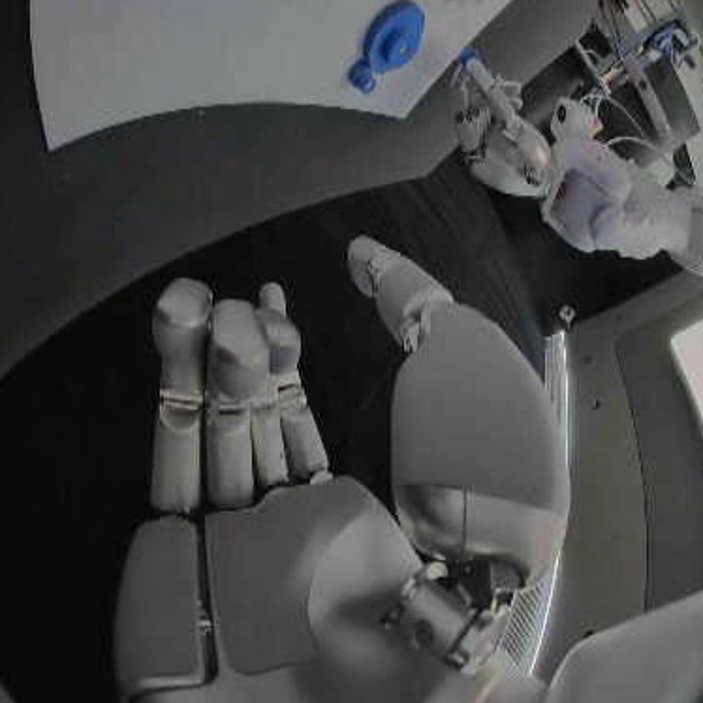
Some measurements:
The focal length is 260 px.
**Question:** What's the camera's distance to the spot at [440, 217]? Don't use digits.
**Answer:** one hundred fifty-one centimetres

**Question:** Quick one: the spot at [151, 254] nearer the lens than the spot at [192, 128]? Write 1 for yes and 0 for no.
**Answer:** 0

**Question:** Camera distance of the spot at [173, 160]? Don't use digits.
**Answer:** fourteen centimetres

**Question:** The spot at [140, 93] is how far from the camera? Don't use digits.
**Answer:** eight centimetres

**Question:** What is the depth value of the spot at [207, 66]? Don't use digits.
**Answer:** nine centimetres

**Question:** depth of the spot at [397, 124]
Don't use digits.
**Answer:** thirty-two centimetres

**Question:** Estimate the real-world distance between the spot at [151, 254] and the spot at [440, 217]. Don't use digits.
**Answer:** one hundred sixty-five centimetres

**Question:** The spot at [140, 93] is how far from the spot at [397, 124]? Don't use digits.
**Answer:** thirty-four centimetres

